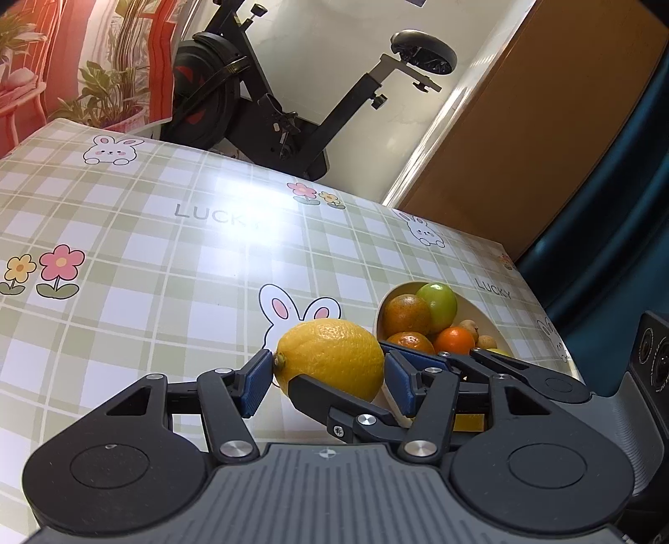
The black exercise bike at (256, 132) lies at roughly 0.976 m from the camera.
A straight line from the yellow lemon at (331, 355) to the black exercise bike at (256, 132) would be 1.032 m long.
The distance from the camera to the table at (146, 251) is 0.220 m.
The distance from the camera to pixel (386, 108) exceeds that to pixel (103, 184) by 0.797 m.
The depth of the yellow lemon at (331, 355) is 0.140 m.
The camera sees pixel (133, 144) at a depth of 0.308 m.
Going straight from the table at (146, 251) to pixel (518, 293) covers 0.552 m.
